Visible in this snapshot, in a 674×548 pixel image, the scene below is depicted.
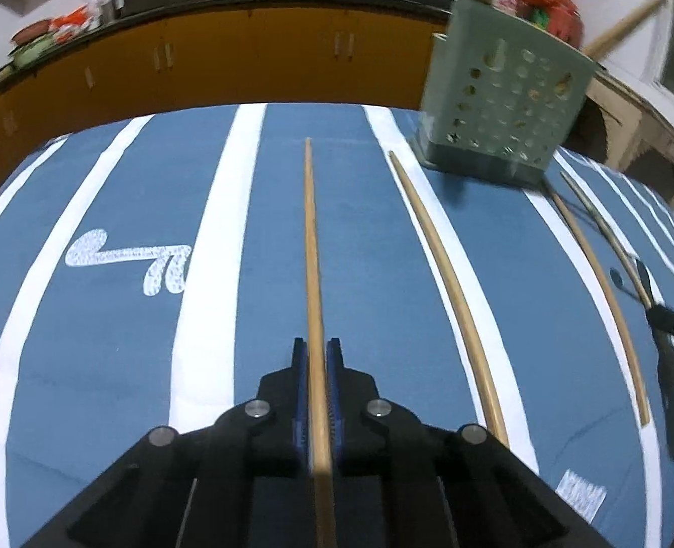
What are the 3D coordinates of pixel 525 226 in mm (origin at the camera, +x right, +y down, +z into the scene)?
(150, -37, 209)

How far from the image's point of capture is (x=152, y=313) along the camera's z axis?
0.13 meters

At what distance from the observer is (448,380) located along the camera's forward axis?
129 mm

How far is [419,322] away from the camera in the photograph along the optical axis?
148 millimetres

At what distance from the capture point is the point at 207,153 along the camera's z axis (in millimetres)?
224

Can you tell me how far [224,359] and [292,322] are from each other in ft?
0.12

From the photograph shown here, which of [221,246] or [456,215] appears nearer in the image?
[221,246]

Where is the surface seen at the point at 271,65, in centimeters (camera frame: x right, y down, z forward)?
(-26.3, -88.2, 106.3)

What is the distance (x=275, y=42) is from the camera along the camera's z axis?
98.2 centimetres

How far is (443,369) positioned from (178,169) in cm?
22.7

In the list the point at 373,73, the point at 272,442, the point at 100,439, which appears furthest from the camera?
the point at 373,73

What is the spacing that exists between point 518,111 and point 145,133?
34.3 centimetres

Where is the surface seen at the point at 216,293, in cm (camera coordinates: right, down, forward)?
(-6.0, 1.0, 14.5)

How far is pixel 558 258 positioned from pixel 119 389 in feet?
0.94

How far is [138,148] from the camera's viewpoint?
0.23 metres

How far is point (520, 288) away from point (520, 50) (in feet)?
0.55

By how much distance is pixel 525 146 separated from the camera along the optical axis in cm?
21.4

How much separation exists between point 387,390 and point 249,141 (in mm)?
221

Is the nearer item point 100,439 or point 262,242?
point 100,439

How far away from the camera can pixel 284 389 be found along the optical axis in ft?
0.29

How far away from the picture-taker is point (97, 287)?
5.39 inches

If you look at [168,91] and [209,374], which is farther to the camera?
[168,91]

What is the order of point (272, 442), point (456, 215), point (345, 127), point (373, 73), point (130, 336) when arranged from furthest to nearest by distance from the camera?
1. point (373, 73)
2. point (345, 127)
3. point (456, 215)
4. point (130, 336)
5. point (272, 442)
